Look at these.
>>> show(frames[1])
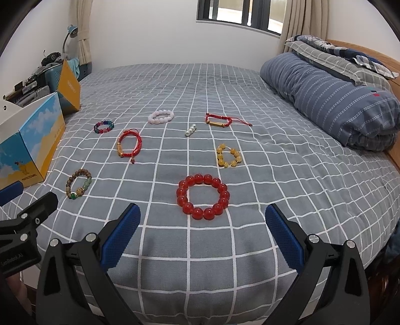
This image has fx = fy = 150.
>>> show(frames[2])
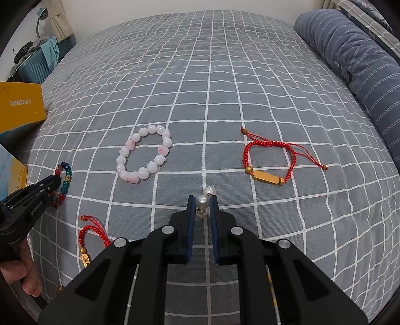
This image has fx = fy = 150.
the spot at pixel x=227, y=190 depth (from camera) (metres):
0.149
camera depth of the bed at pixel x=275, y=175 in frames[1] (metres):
0.246
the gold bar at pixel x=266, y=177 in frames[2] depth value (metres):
0.149
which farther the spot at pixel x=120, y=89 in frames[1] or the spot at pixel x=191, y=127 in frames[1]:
spot at pixel x=120, y=89 in frames[1]
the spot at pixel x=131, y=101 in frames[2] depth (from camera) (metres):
0.231
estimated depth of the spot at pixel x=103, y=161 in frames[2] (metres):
0.167
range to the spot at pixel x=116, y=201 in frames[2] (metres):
0.141
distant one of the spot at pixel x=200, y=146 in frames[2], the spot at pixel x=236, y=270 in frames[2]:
spot at pixel x=200, y=146 in frames[2]
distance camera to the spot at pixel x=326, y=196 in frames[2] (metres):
0.139
